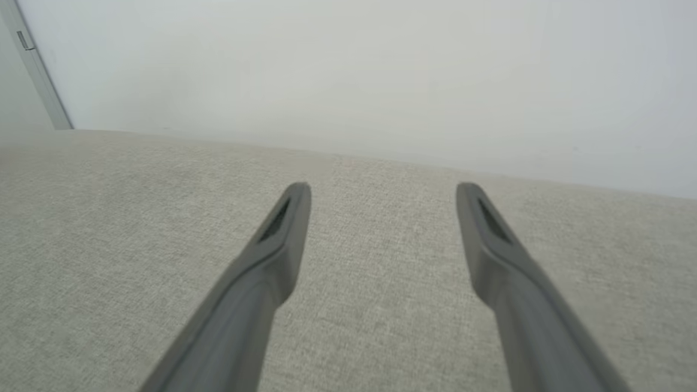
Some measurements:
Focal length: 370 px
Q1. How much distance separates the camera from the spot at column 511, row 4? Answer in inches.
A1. 14.9 inches

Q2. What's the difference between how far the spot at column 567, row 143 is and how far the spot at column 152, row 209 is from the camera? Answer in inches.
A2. 5.1 inches

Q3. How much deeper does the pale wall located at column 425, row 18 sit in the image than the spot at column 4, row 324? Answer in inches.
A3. 8.4 inches

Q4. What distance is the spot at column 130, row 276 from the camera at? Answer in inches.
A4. 9.1 inches

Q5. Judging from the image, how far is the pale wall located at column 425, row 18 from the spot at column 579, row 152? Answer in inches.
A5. 9.8 inches

